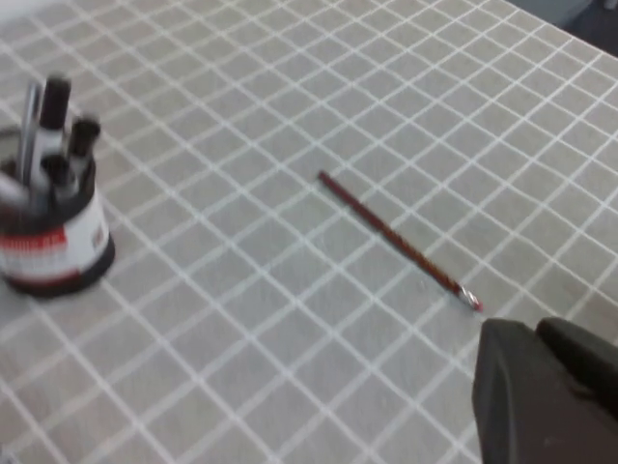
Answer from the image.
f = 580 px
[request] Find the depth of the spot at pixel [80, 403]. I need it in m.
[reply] 0.384m
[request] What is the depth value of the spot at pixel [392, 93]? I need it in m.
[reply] 0.607m
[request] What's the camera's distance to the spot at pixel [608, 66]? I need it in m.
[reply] 0.663m
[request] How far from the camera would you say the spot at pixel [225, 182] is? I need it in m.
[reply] 0.514m
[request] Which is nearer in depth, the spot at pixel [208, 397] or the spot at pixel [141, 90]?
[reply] The spot at pixel [208, 397]
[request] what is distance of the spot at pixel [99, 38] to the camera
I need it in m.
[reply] 0.626m
